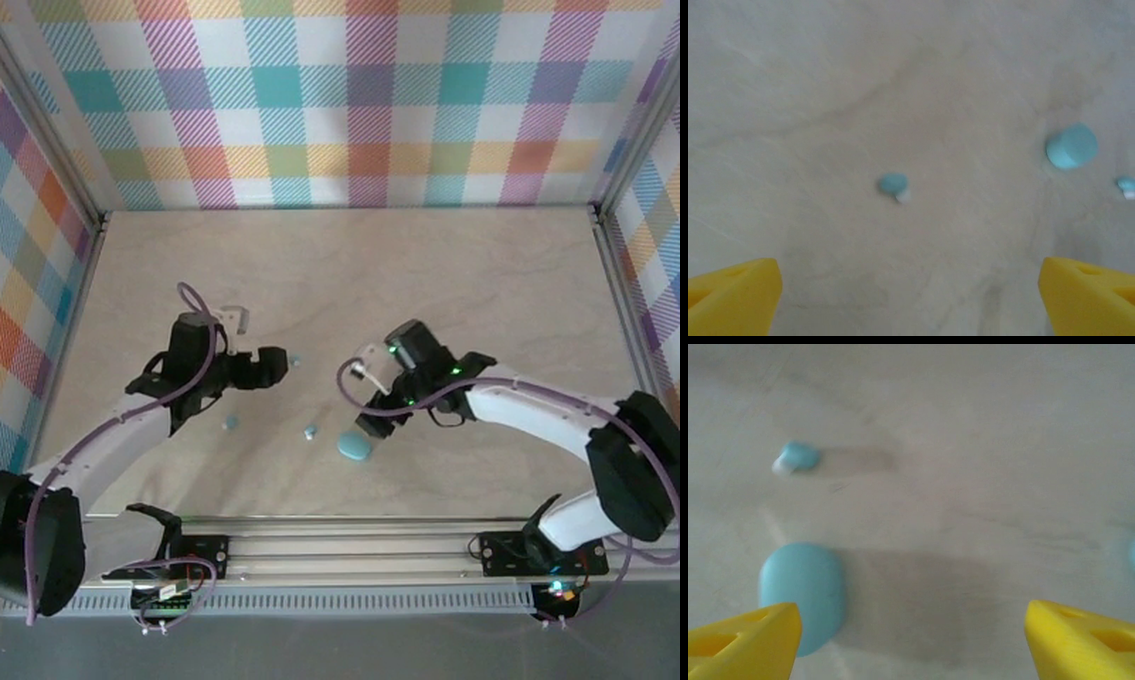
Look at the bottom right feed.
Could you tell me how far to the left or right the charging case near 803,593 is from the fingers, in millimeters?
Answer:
58mm to the left, approximately.
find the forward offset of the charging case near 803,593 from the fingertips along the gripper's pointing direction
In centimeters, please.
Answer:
4.5cm forward.
